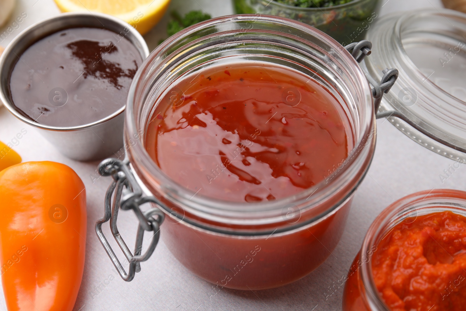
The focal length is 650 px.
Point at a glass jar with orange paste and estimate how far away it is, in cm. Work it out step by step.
Position in the image: (245, 147)
Opposite edges: (198, 273), (296, 22)
Span in pixels = √((296 - 198)² + (273 - 22)²) = 269 px
Physical span ≈ 10.5 cm
Depth = focal length × physical span / span in pixels = 650 × 10.5 / 269 = 25.4 cm
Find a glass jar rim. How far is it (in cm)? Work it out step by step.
Position in the image: (251, 208)
Opposite edges: (127, 107), (372, 141)
Span in pixels = √((372 - 127)² + (141 - 107)²) = 247 px
Physical span ≈ 9.0 cm
Depth = focal length × physical span / span in pixels = 650 × 9.0 / 247 = 23.7 cm
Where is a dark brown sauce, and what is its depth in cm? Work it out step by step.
Position in the image: (74, 77)
Opposite edges: (11, 96), (139, 55)
Span in pixels = √((139 - 11)² + (96 - 55)²) = 134 px
Physical span ≈ 6.5 cm
Depth = focal length × physical span / span in pixels = 650 × 6.5 / 134 = 31.5 cm
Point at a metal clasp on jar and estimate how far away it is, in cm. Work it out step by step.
Position in the image: (127, 202)
Opposite edges: (118, 160), (134, 277)
Span in pixels = √((134 - 118)² + (277 - 160)²) = 118 px
Physical span ≈ 4.3 cm
Depth = focal length × physical span / span in pixels = 650 × 4.3 / 118 = 23.7 cm
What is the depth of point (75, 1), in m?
0.36
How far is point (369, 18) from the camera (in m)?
0.35
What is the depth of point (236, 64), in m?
0.28
